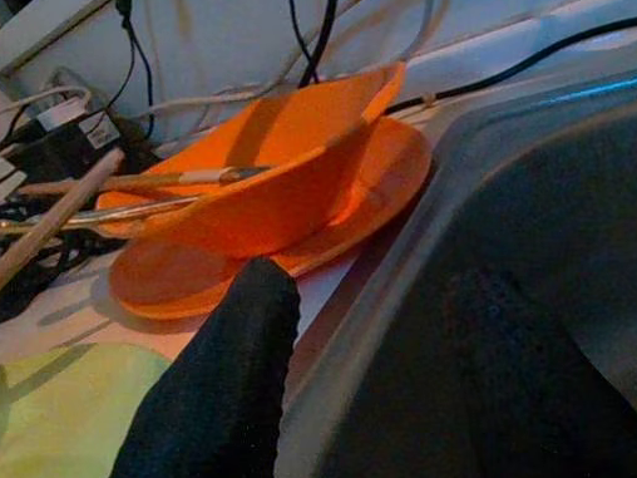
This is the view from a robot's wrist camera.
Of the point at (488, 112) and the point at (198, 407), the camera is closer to the point at (198, 407).
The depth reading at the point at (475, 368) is 8.1 cm.
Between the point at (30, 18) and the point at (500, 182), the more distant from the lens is the point at (30, 18).
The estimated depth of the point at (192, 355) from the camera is 7.3 cm.
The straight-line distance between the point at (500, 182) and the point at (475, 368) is 22.4 cm.
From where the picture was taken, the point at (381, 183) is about 30.9 cm away.
